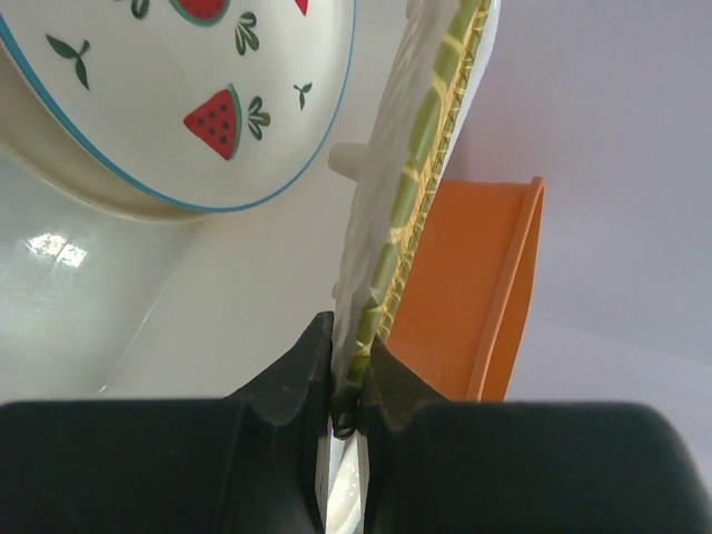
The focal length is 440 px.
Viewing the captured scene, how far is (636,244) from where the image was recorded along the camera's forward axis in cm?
59.3

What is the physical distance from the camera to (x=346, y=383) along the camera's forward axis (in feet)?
0.348

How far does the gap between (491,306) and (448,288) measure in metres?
0.043

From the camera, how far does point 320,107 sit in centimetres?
27.2

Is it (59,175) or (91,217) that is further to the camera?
(91,217)

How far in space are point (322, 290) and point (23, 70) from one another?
0.527 ft

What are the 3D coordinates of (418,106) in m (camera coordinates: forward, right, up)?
(0.089, 0.015, 0.034)

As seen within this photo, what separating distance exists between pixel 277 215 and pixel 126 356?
11.8cm

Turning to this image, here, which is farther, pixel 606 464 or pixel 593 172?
pixel 593 172

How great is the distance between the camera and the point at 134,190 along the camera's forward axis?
17.0cm

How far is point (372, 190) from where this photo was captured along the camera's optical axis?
0.333 feet

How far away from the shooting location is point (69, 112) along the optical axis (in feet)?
0.455

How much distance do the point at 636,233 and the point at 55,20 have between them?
64.2 centimetres

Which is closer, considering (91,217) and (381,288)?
(381,288)

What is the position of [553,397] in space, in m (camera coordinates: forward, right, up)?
(0.970, 0.461, -0.283)

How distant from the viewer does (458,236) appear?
436mm

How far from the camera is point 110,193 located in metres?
0.158
